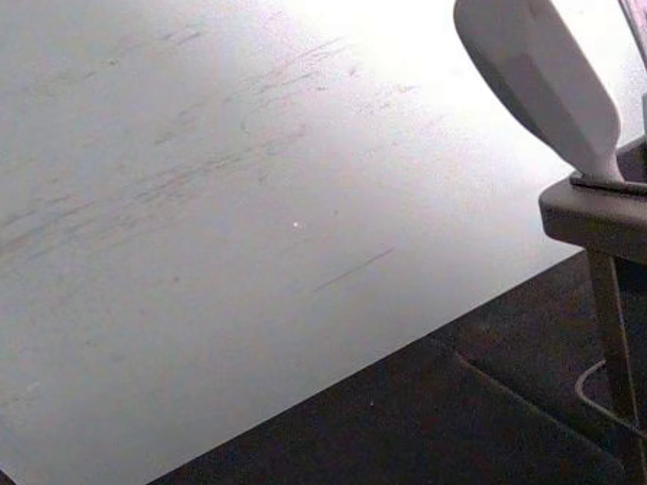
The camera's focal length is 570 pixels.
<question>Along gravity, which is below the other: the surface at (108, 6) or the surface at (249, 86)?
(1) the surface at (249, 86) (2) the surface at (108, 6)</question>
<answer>1</answer>
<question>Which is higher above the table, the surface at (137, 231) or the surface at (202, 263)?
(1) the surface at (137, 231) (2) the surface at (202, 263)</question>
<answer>1</answer>
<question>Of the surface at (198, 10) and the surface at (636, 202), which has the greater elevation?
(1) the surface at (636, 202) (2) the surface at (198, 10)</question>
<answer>2</answer>
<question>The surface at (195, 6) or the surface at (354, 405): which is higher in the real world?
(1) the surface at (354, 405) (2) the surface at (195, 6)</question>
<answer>2</answer>
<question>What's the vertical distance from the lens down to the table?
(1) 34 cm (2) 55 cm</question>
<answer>1</answer>
